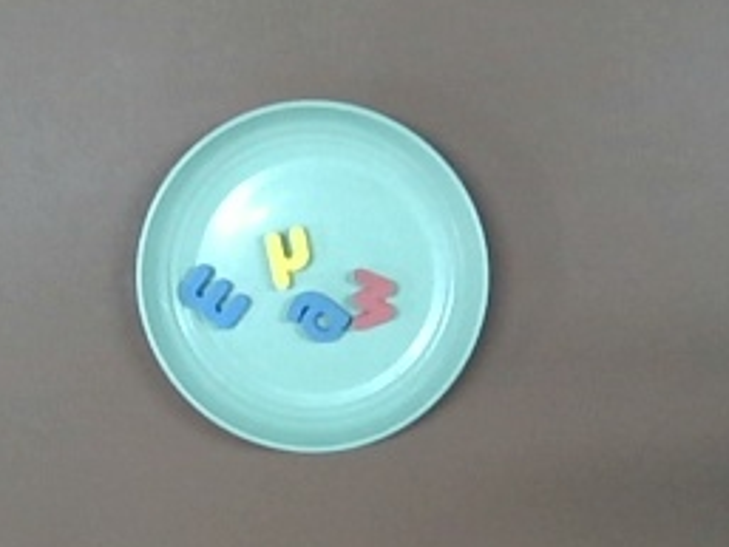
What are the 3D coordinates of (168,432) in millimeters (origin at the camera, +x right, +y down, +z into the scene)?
(-118, 96, 656)

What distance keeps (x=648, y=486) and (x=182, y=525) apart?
28.2 centimetres

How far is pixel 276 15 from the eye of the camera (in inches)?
25.38

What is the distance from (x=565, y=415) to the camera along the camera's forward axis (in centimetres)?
65.7

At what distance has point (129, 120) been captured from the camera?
64.6 centimetres

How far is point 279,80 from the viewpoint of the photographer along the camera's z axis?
25.44 inches

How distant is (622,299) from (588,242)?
39 millimetres

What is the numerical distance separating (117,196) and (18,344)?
0.351ft

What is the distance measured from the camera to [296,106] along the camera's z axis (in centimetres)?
61.9

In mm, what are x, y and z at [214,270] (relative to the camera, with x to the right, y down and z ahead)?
(-88, -1, 644)

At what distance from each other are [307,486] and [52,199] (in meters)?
0.228

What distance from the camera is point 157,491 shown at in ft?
2.157

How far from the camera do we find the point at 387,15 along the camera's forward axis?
64.6cm

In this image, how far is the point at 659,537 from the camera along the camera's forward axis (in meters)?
0.662

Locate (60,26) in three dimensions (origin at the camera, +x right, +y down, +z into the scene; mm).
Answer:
(-177, -143, 643)

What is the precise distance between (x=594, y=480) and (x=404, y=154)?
0.741 ft

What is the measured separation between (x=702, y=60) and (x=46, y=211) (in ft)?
1.289

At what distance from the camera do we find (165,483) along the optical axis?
0.657 metres
